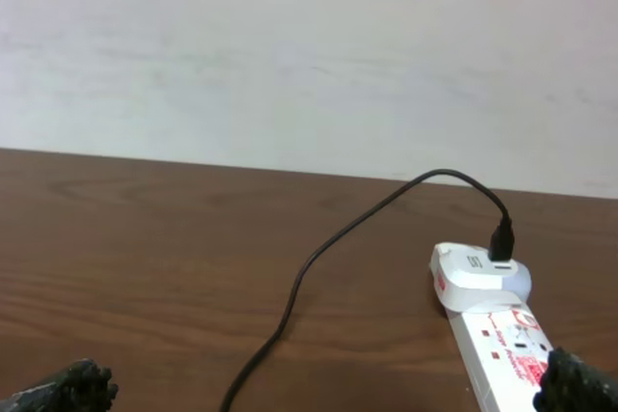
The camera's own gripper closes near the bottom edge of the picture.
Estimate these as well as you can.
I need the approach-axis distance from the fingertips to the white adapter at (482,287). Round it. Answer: 21cm.
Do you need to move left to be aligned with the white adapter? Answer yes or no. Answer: no
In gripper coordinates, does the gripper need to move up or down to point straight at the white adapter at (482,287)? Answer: Down.
